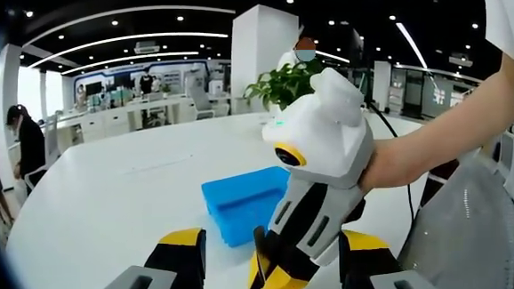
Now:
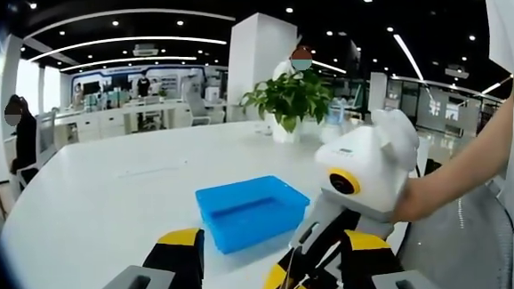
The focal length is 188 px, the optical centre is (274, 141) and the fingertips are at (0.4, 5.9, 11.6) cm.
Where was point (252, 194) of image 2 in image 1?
[259, 185]
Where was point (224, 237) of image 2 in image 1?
[231, 230]
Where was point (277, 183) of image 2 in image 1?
[284, 174]
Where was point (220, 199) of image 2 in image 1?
[227, 192]
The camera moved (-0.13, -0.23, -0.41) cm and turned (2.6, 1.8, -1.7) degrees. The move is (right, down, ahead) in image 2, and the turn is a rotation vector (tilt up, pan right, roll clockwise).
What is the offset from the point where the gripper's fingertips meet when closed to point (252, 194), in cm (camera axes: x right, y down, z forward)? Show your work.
In image 1: (259, 185)
Lens distortion: small
Corrected for the turn = (259, 185) rotated by (-2.6, -1.8, 1.7) degrees = (251, 194)
Parallax in x = 251 - 252 = -1 px, too small to triangulate
Depth ≈ 36.8 cm
Right of the camera ≈ -4.3 cm
Down from the camera ≈ 10.8 cm
From the fingertips = (right, down, depth) - fingertips = (-4.3, 10.8, 36.8) - (0.4, 5.9, 11.6) = (-4.7, 4.9, 25.2) cm
Between the fingers? no
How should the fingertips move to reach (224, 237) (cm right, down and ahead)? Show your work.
In image 1: (231, 230)
Lens distortion: too large to triangulate
Depth ≈ 22.1 cm
Right of the camera ≈ -6.6 cm
Down from the camera ≈ 12.9 cm
From the fingertips = (right, down, depth) - fingertips = (-6.6, 12.9, 22.1) - (0.4, 5.9, 11.6) = (-7.0, 7.0, 10.5) cm
Between the fingers? no
